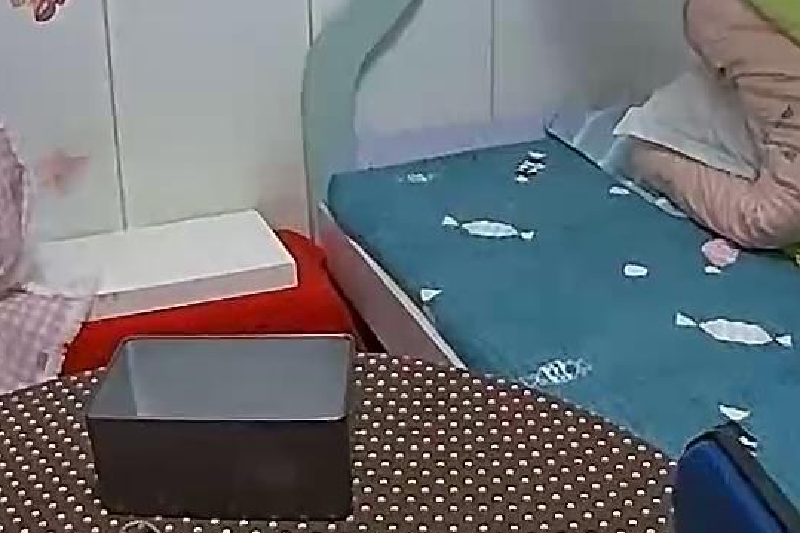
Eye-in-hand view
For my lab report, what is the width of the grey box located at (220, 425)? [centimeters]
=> ~14.3 centimeters.
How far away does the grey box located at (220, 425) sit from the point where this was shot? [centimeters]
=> ~46.7 centimeters.
